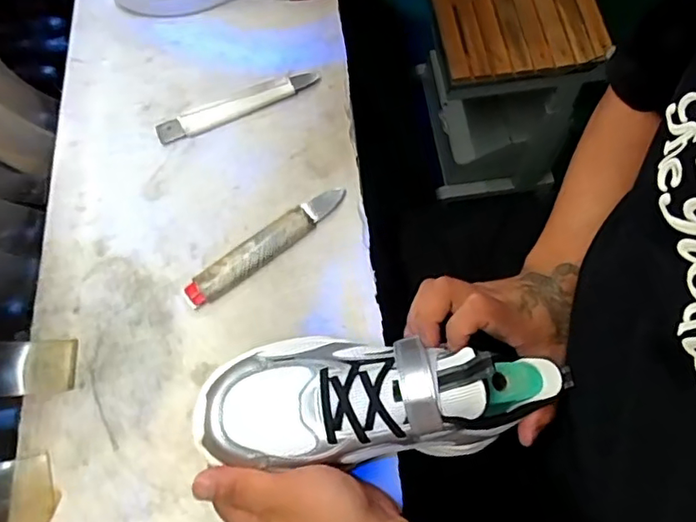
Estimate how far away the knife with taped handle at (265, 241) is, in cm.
51.6
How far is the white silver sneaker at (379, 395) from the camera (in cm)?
39.6
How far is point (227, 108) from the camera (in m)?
0.573
